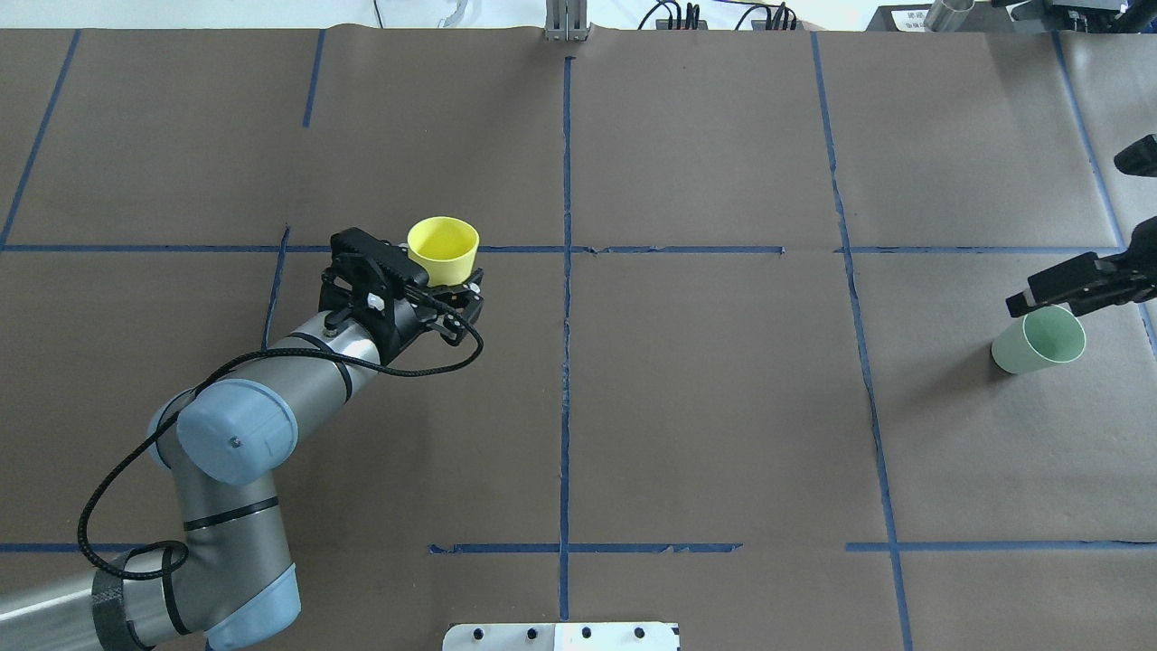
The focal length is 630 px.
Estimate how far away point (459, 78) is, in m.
1.002
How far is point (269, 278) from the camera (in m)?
0.873
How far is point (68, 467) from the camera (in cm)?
78.3
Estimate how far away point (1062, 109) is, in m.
0.988
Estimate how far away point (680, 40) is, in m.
1.034
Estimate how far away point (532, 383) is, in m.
0.827
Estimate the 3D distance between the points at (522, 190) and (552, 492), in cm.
43.6
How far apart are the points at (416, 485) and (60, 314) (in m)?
0.548
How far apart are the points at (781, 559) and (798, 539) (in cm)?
3.2
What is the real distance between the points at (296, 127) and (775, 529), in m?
0.892
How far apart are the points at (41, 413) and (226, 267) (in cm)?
28.2
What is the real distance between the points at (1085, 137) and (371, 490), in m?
1.162
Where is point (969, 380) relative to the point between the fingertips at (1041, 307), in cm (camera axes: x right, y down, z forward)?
3.1, 9.0, 17.3
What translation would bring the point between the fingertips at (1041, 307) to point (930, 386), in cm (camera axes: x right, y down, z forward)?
-2.2, 9.8, 17.0
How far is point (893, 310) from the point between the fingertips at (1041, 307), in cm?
21.1
